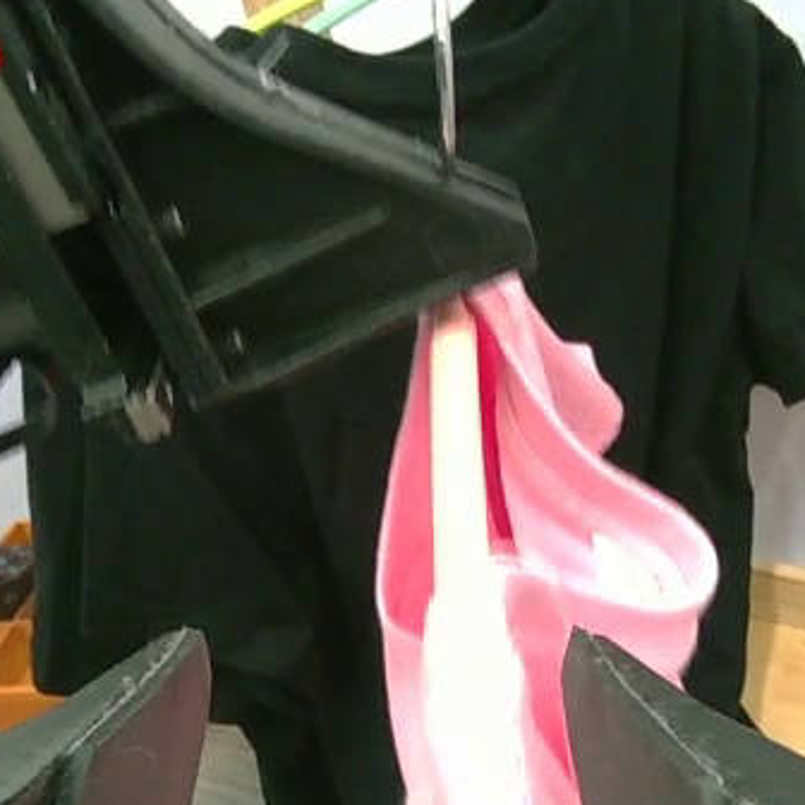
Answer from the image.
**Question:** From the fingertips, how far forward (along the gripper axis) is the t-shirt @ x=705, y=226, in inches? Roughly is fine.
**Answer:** 15 inches

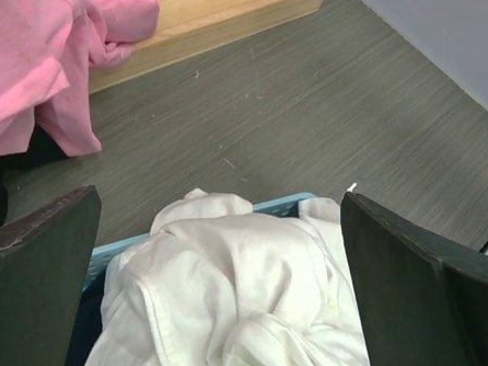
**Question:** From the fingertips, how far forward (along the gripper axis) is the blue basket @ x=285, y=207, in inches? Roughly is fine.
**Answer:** 6 inches

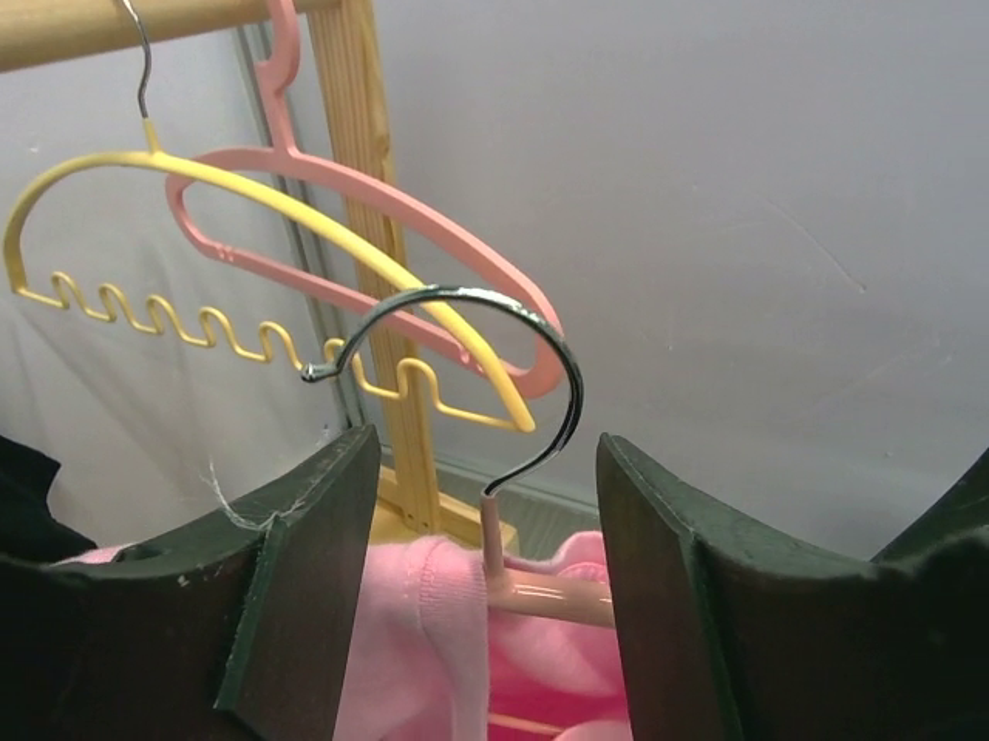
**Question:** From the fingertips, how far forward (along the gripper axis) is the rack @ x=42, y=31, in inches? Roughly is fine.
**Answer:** 7 inches

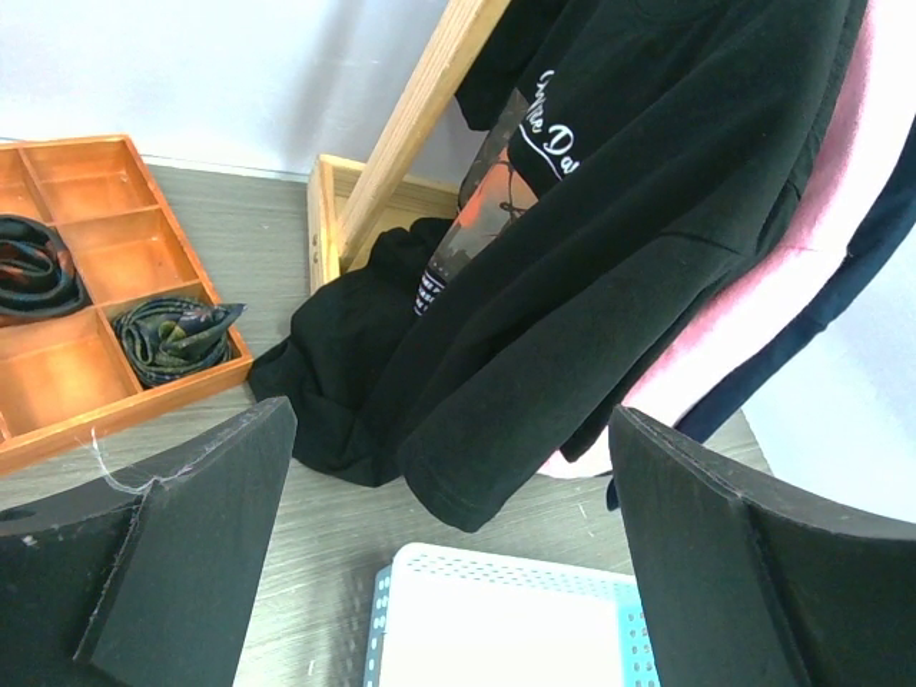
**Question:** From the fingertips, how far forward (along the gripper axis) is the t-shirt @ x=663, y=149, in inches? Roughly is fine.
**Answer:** 6 inches

